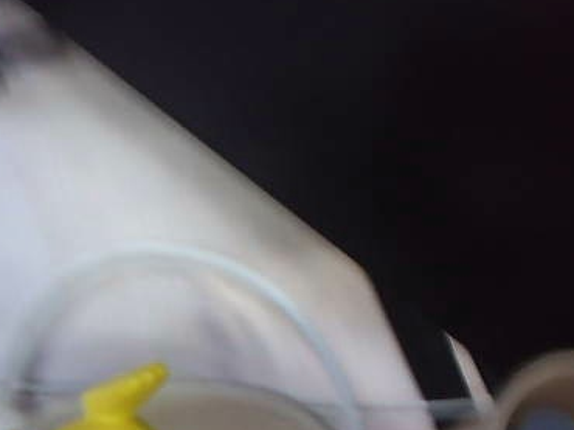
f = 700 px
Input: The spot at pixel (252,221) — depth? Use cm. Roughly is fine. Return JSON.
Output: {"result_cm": 30}
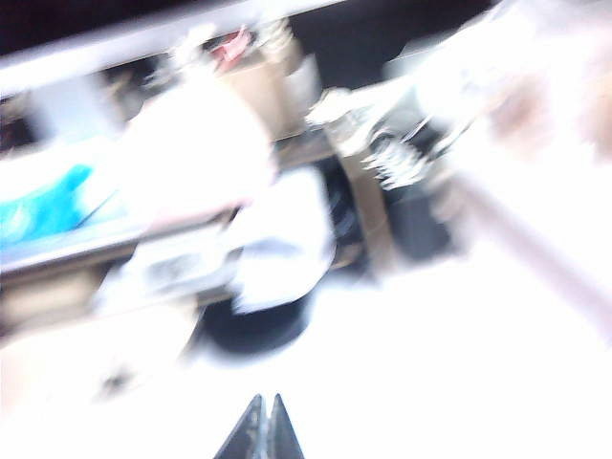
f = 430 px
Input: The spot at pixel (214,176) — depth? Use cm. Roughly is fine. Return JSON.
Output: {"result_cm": 33}
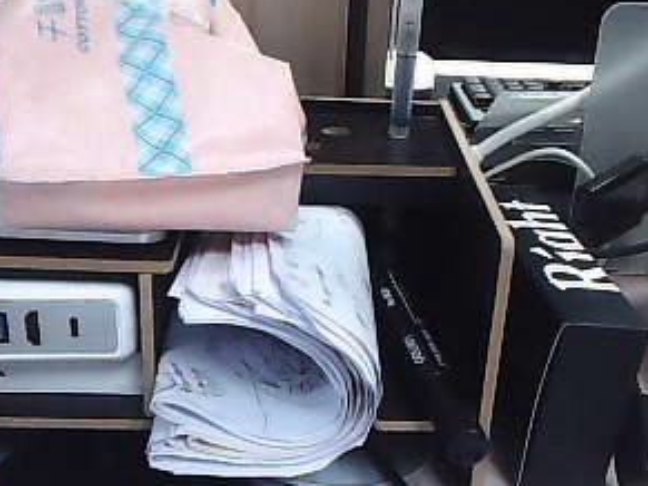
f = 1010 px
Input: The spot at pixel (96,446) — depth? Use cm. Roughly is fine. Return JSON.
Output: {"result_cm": 41}
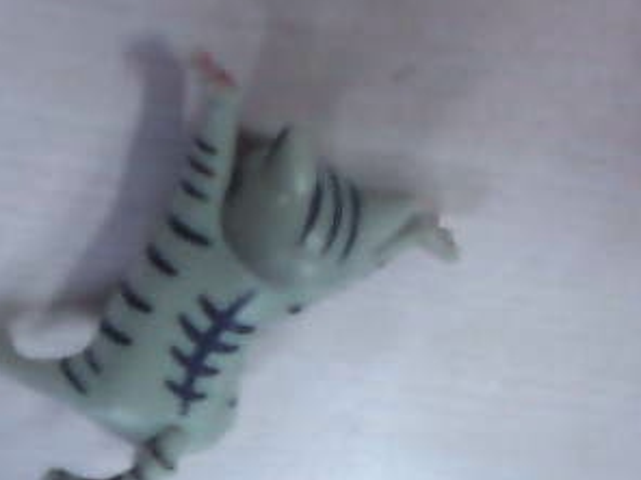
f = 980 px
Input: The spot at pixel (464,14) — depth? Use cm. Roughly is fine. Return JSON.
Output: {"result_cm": 12}
